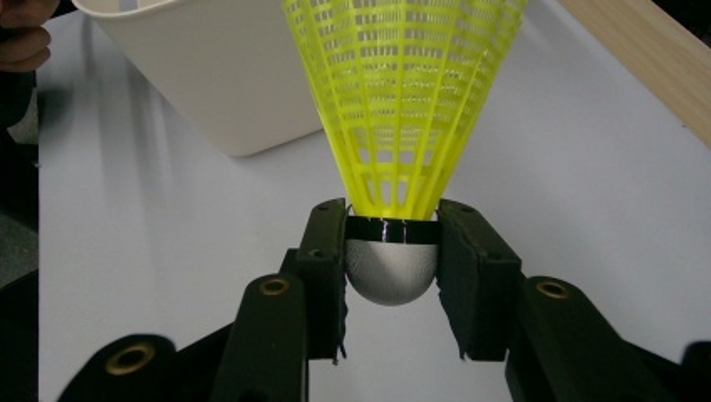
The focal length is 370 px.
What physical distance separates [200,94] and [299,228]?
114mm

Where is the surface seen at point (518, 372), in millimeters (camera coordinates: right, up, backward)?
(30, -32, -67)

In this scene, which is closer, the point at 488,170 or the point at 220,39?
the point at 220,39

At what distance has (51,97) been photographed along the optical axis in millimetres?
364

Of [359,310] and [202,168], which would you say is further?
[202,168]

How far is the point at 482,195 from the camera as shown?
268mm

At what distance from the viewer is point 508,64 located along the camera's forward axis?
0.315 metres

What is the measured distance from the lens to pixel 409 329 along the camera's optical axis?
0.235 metres

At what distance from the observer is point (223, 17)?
0.184m

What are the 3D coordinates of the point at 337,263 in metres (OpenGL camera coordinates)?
(-0.003, -0.013, -0.073)

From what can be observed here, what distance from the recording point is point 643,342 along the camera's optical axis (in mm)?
217

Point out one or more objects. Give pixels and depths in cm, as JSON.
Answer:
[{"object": "yellow plastic shuttlecock", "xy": [403, 108], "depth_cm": 7.4}]

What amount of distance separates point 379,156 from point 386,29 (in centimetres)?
2.5

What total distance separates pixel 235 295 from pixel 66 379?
0.416 feet

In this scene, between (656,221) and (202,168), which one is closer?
(656,221)

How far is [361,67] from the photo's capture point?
0.073 metres

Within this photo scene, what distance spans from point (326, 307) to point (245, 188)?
0.784 feet

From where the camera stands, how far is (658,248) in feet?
0.781
